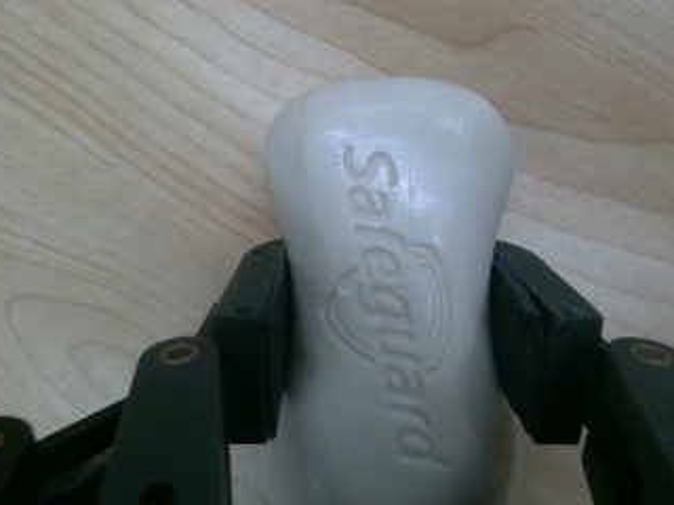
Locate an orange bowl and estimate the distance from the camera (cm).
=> not in view
Point to a white soap bar, then give the depth in cm.
=> (392, 285), 7.0 centimeters
